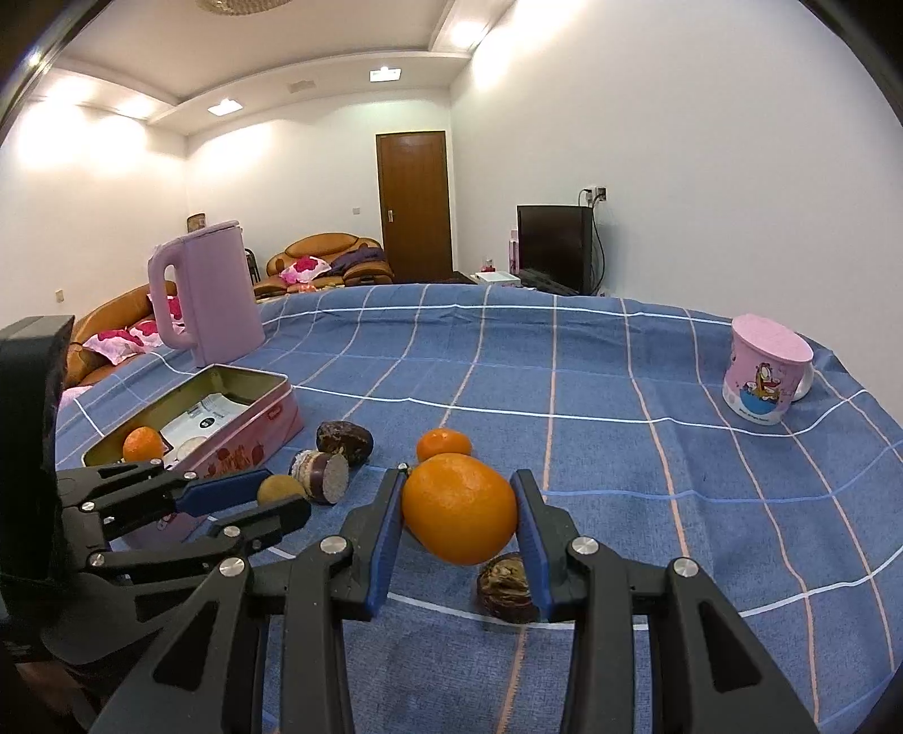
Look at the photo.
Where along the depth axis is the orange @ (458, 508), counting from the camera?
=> I'd say 0.098 m.
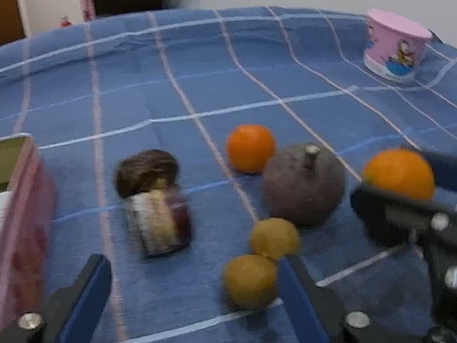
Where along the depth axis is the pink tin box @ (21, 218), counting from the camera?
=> I'd say 0.141 m.
